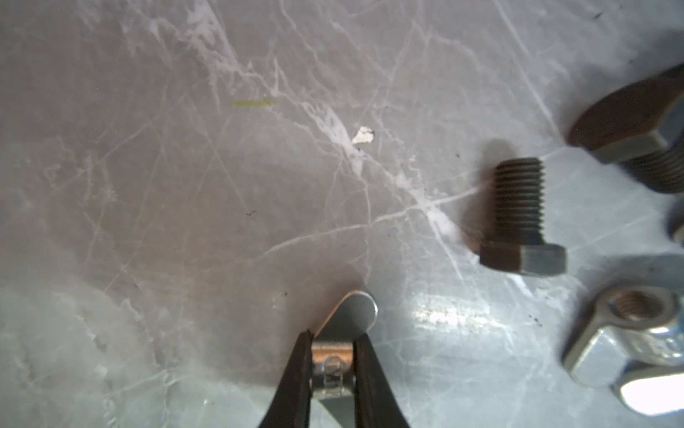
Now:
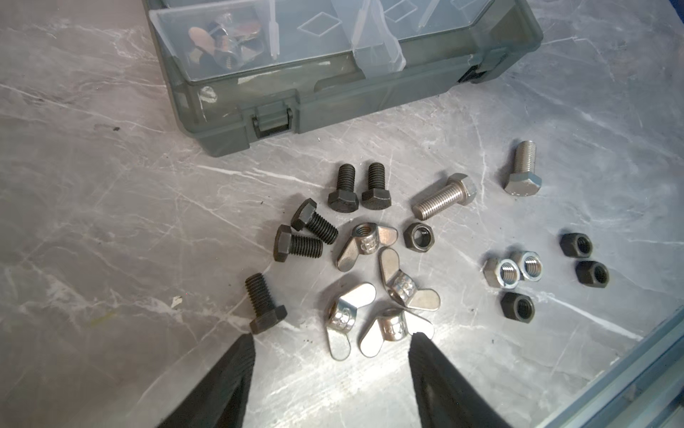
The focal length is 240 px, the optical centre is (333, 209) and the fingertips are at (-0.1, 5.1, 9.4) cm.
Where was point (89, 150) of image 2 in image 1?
out of view
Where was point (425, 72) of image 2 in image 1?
out of view
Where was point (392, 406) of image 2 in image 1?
out of view
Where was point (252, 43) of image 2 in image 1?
out of view
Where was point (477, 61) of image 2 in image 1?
out of view
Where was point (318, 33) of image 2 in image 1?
out of view
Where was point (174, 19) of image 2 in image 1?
out of view
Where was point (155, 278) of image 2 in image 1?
[345, 76]
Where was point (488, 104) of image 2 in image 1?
out of view
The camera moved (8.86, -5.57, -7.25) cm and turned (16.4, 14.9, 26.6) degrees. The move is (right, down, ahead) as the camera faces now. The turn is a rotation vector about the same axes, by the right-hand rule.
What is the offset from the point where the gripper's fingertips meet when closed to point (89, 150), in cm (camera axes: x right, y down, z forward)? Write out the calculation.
Match in image 1: out of view, so can't triangulate
Estimated depth: about 17.1 cm
Right of the camera: about -17.4 cm
Down from the camera: about -4.0 cm
From the fingertips = (right, down, depth) - fingertips = (-17.4, -4.0, 17.1) - (-0.1, 5.1, 9.4) = (-17.3, -9.1, 7.7) cm
Is that point where the fingertips would close? no
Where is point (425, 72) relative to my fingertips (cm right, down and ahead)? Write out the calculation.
Match in image 1: out of view, so can't triangulate
Estimated depth: about 17.8 cm
Right of the camera: about 6.9 cm
Down from the camera: about -9.5 cm
From the fingertips = (right, down, depth) - fingertips = (6.9, -9.5, 17.8) - (-0.1, 5.1, 9.4) = (7.0, -14.6, 8.4) cm
Is that point where the fingertips would close? no
